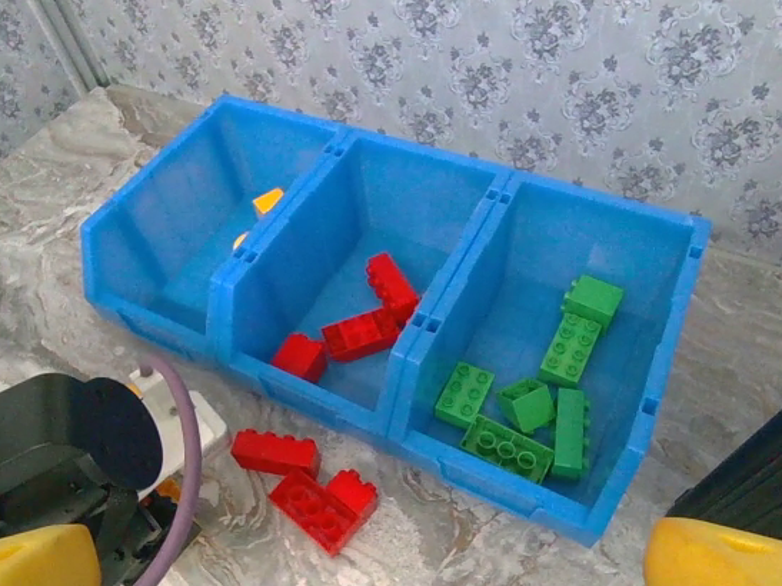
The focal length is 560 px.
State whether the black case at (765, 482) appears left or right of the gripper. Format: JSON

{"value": "right"}

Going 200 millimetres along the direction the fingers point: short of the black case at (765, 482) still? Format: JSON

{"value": false}

